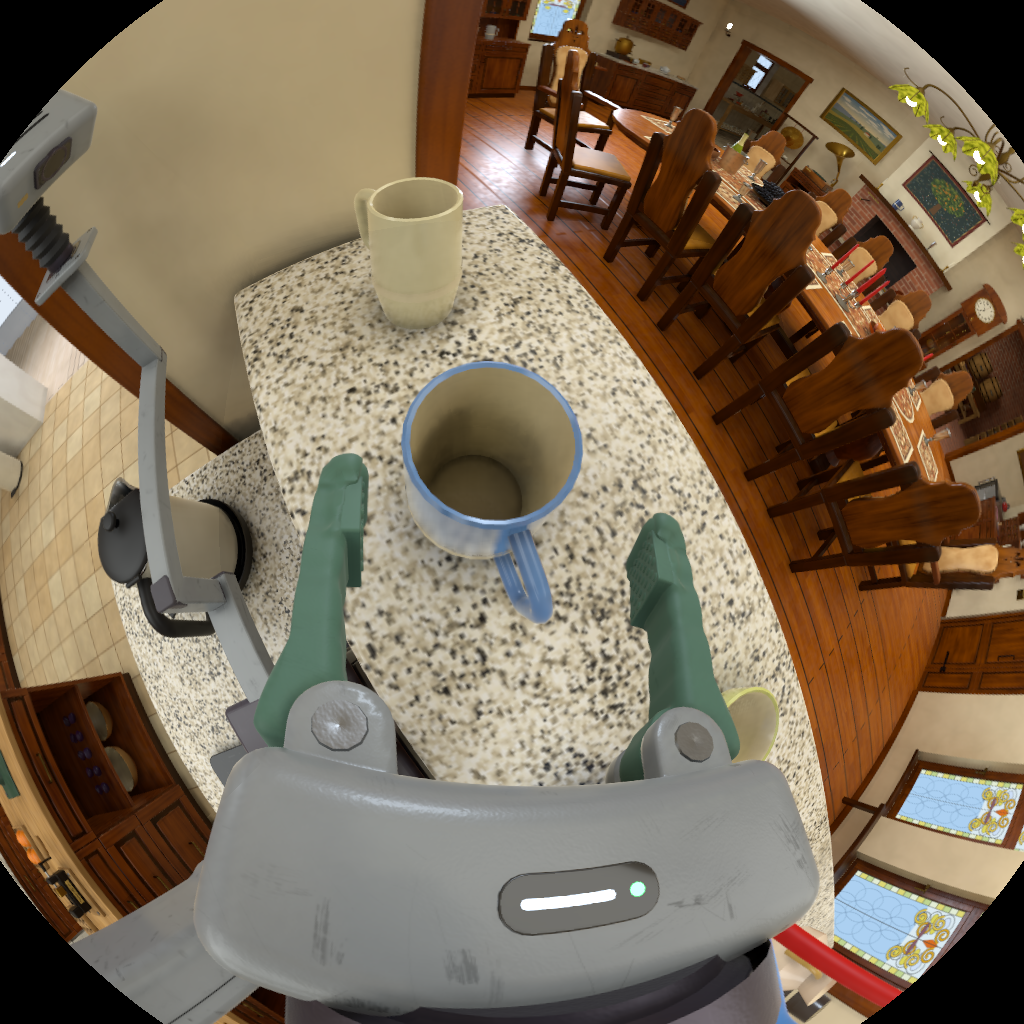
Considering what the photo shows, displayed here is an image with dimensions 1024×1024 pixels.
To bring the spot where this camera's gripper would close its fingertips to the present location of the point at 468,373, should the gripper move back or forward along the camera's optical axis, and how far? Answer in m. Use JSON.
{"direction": "forward", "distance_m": 0.048}

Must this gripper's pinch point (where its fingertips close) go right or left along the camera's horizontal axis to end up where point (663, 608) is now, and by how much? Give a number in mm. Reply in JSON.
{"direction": "right", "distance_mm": 47}

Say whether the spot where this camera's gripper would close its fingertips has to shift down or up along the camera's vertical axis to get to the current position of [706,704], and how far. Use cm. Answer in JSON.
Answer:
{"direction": "down", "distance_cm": 4.2}

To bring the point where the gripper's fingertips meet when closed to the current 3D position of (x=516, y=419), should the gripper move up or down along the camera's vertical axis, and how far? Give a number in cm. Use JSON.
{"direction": "up", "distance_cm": 6.2}

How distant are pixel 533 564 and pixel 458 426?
127mm

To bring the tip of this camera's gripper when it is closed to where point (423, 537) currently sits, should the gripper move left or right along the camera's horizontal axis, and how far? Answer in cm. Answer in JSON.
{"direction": "left", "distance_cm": 6.8}

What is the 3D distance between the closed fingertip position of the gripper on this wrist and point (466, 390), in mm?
101

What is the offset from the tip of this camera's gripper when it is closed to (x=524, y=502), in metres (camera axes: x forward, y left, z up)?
(0.161, -0.012, 0.009)

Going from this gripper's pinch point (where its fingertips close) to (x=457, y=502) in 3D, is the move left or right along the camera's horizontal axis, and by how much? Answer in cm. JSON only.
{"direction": "left", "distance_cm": 4.1}

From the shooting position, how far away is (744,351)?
1799mm

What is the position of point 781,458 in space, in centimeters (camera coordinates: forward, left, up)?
(147.8, -131.2, 26.1)

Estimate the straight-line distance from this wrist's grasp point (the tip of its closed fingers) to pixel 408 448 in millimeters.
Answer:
62

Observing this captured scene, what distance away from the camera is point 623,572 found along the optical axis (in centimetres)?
30.8

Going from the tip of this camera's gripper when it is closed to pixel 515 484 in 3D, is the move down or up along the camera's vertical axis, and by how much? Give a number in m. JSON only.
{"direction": "up", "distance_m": 0.024}

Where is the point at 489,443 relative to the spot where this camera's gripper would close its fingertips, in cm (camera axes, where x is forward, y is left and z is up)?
(15.0, 1.6, 5.5)

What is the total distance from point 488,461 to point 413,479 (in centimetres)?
14.6

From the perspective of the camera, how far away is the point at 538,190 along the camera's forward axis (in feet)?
6.669

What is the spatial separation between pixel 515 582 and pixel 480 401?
118mm

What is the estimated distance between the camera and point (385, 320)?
321 mm

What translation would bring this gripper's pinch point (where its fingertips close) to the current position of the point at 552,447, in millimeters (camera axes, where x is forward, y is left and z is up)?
(88, -26, 41)
